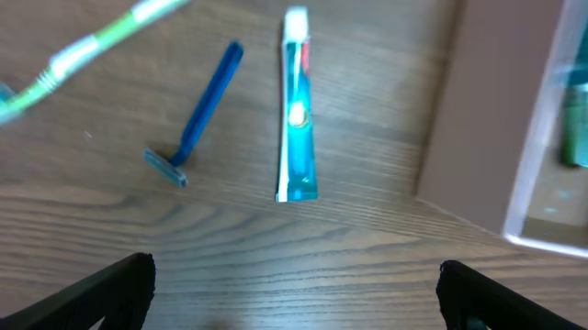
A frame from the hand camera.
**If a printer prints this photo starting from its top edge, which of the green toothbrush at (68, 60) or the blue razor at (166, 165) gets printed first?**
the green toothbrush

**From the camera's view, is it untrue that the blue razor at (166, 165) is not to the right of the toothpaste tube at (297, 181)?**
no

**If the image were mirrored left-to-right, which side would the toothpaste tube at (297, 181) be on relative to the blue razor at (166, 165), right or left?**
left

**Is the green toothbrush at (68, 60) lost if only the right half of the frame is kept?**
yes

